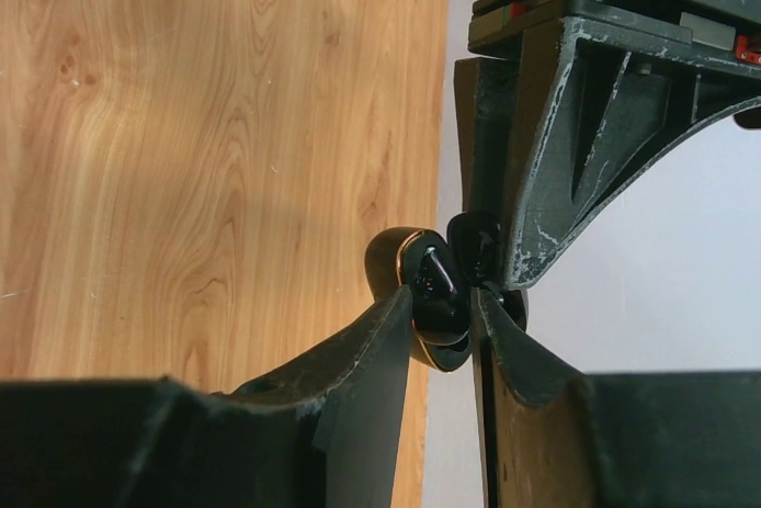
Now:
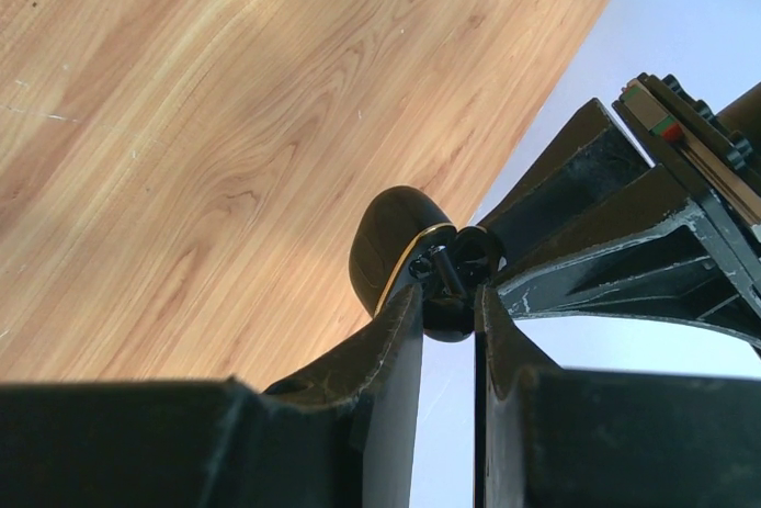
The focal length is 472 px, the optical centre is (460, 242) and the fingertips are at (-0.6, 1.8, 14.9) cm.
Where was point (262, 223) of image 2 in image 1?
[241, 299]
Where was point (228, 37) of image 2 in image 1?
[117, 162]
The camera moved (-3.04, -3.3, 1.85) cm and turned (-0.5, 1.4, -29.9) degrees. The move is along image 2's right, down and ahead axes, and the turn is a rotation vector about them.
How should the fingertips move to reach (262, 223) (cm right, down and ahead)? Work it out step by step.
In image 1: (241, 299)
Lens distortion: small
Without the rotation = (241, 299) rotated by (0.5, -1.4, 29.9) degrees = (229, 175)
Shift in y = 175 - 223 = -48 px
Pixels from centre = 175 - 242 = -67 px
Depth = (focal length * move down - pixels from centre * move ahead) / shift = (472 * (-3.3) - (-67) * 1.85) / (-48) = (-1557.6 - (-123.95)) / (-48) = -1433.65 / (-48) = 29.9 cm
Right of the camera = (x - centre x) * depth / focal length = (262 - 460) * 29.9 / 472 = -12.5 cm
Down from the camera = (y - centre y) * depth / focal length = (223 - 242) * 29.9 / 472 = -1.2 cm
From the fingertips = (right, down, depth) - fingertips = (-12.5, -1.2, 29.9) - (-0.6, 1.8, 14.9) = (-11.9, -3.0, 15.0) cm
Between the fingers? no
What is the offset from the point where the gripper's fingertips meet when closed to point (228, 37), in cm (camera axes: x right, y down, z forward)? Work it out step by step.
In image 1: (117, 162)
Lens distortion: small
Without the rotation = (117, 162) rotated by (0.5, -1.4, 29.9) degrees = (187, -10)
Shift in y = -10 - 37 = -47 px
Pixels from centre = -10 - 242 = -252 px
Depth = (focal length * move down - pixels from centre * move ahead) / shift = (472 * (-3.3) - (-252) * 1.85) / (-47) = (-1557.6 - (-466.2)) / (-47) = -1091.4 / (-47) = 23.2 cm
Right of the camera ≈ -11.5 cm
Down from the camera ≈ -10.2 cm
From the fingertips = (right, down, depth) - fingertips = (-11.5, -10.2, 23.2) - (-0.6, 1.8, 14.9) = (-10.9, -12.0, 8.3) cm
Between the fingers? no
